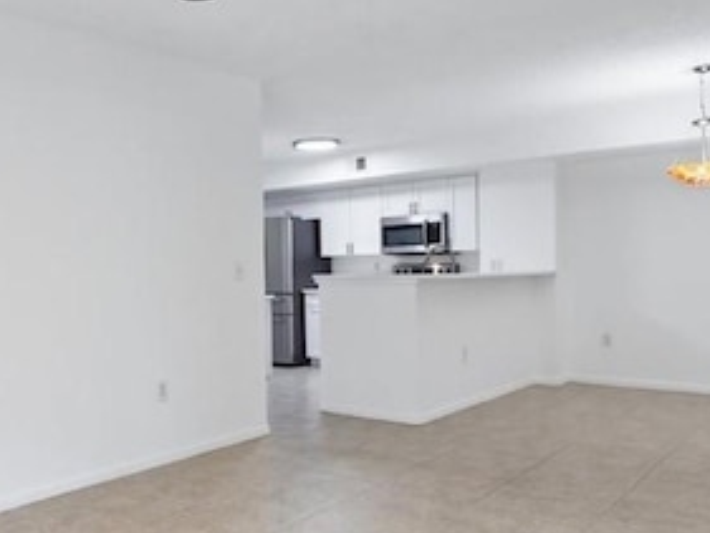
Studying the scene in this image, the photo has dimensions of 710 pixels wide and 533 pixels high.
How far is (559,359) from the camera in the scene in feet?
24.6

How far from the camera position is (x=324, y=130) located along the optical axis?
6.57m

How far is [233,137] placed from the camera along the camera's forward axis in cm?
464

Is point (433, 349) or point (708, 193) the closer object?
point (433, 349)

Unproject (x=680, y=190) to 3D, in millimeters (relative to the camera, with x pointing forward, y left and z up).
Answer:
(7006, -2753, 647)

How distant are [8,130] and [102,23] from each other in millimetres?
753

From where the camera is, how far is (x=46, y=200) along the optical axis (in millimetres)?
3404

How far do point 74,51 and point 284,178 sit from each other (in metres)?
4.78

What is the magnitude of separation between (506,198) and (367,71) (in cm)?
300

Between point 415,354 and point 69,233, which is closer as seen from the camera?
point 69,233

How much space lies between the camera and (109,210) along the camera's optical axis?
375 cm

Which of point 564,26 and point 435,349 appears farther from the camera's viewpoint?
point 435,349

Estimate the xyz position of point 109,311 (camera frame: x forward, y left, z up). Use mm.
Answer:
(3729, 1354, -251)

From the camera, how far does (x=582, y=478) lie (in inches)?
162

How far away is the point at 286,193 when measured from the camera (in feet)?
29.0

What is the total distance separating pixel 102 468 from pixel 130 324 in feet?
2.64

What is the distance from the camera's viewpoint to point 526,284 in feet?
23.9

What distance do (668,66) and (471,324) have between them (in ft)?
7.59

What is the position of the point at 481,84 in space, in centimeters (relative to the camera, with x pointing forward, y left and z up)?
(534, -82, 127)

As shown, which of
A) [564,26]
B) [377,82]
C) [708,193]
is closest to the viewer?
[564,26]

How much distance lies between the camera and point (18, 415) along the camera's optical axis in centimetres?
322

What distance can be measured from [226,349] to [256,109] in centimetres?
164

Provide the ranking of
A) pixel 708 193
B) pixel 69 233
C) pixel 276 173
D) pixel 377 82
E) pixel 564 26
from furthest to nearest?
1. pixel 276 173
2. pixel 708 193
3. pixel 377 82
4. pixel 564 26
5. pixel 69 233
